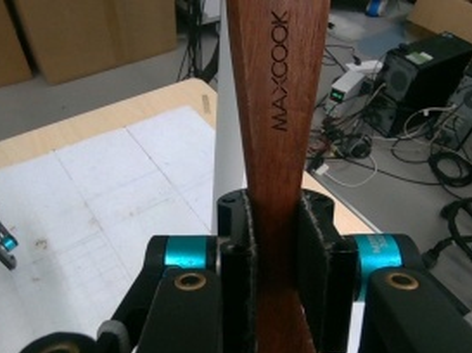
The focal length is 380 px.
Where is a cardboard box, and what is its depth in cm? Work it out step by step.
Position in the image: (87, 35)
Endpoints: (28, 42), (175, 42)
Size in the image = 175 − 28 = 147 px
Real size ≈ 76.5 cm
Distance from the camera = focal length × real size ÷ size in the image = 380 × 76.5 ÷ 147 = 197.8 cm
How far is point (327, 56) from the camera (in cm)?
217.3
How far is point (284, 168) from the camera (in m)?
0.087
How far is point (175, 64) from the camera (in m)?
2.040
